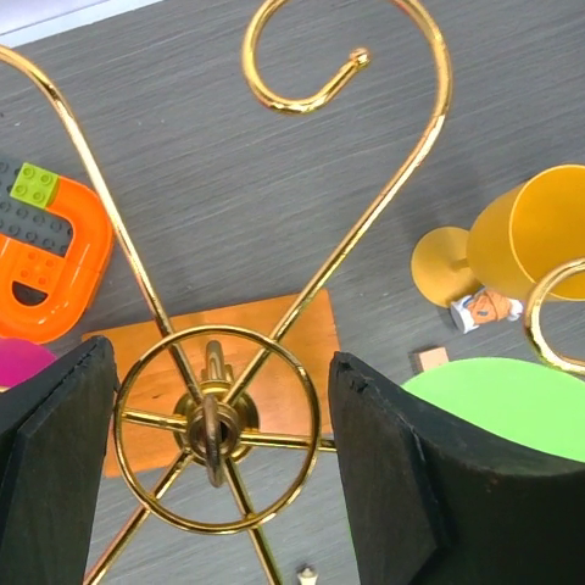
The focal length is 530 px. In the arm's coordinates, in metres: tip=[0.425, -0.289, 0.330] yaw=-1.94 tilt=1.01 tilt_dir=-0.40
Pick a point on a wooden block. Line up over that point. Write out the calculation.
Wooden block: pixel (311, 340)
Spot straight below the gripper: (210, 364)
Offset right in the picture ≈ 0.085 m
Offset up in the picture ≈ 0.020 m
Picture right, in the arm's axes = (cos(yaw), sin(yaw)) = (cos(-1.94), sin(-1.94)) = (-0.361, -0.933)
Picture up, in the arm's axes = (-sin(yaw), cos(yaw)) = (0.933, -0.361)
Move = offset right · picture right + offset up · picture up = 0.085 · (-0.361, -0.933) + 0.020 · (0.933, -0.361) = (-0.012, -0.087) m
Goal = tip + move = (0.425, -0.289) + (-0.012, -0.087) = (0.413, -0.376) m
Distance to move = √((-0.012)² + (-0.087)²) = 0.088 m
Lined up to begin with (within 0.02 m)? 0.088 ≥ 0.02, so no
